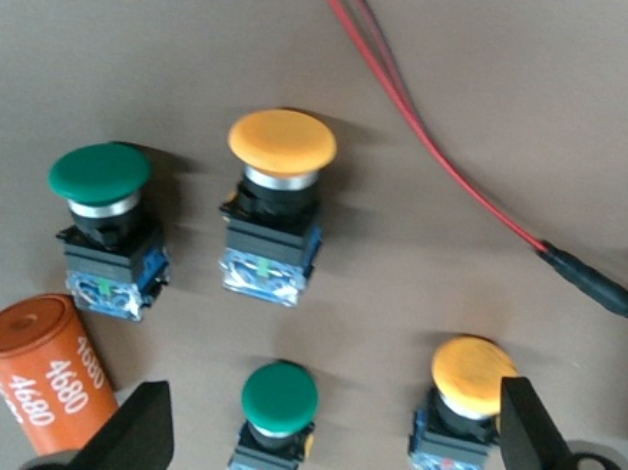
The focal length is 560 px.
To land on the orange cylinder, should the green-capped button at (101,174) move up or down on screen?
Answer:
Down
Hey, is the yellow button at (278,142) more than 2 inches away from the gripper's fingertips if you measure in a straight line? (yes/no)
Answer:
Yes
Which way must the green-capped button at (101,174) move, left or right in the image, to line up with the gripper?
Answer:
Right
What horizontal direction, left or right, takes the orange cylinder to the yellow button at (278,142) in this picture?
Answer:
Right
